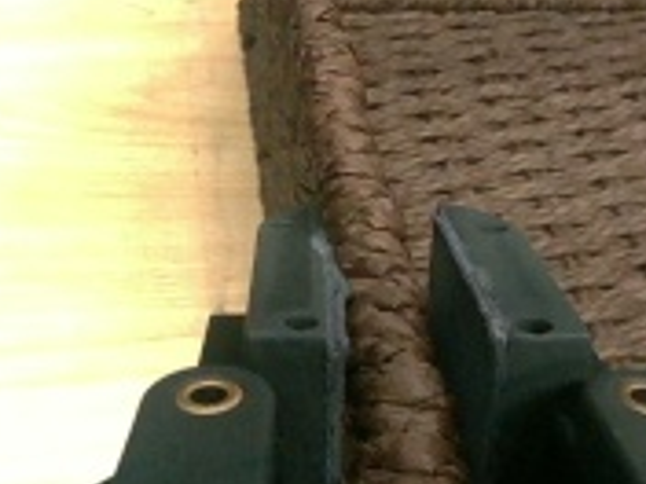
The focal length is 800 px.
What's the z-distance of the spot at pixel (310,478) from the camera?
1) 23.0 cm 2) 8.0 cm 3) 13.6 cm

2

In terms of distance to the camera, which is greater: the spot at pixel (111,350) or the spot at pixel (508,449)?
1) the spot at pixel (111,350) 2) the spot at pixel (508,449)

1

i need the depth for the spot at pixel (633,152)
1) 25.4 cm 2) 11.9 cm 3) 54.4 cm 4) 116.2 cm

1

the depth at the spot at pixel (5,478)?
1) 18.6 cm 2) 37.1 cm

1

